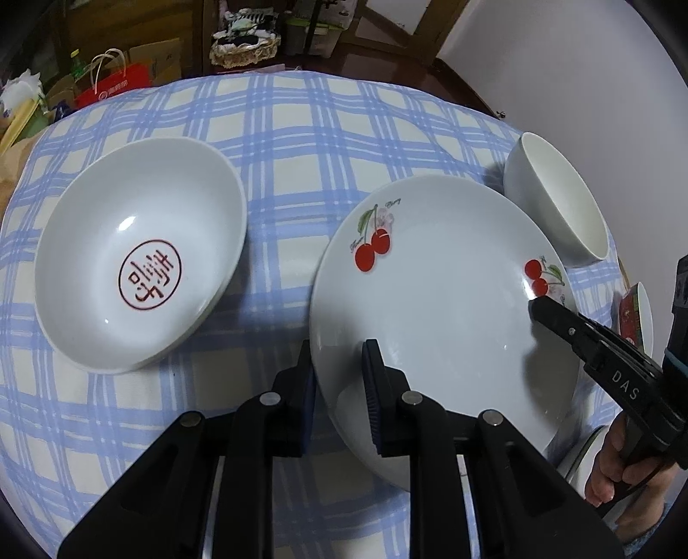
<question>Measure how much further back the spot at pixel (437, 128) is relative to the spot at pixel (213, 410). Report lengths in inches. Number only.</question>
<answer>4.5</answer>
<question>what depth is the blue checked cloth near (280, 142) at
Report lengths in inches. Number only.</question>
<answer>6.2</answer>
<question>The spot at pixel (279, 119): more than 5 inches from the lens or not? (Y/N)</question>
<answer>Y</answer>
<question>What depth does the camera see the spot at pixel (153, 148) at? Report lengths in inches. Number only.</question>
<answer>3.9</answer>
<question>between the spot at pixel (117, 296) and the spot at pixel (276, 100) which is further from camera</question>
<answer>spot at pixel (276, 100)</answer>
<question>How far from the camera would you say the spot at pixel (185, 210) is? Report lengths in inches. Number only.</question>
<answer>4.8</answer>
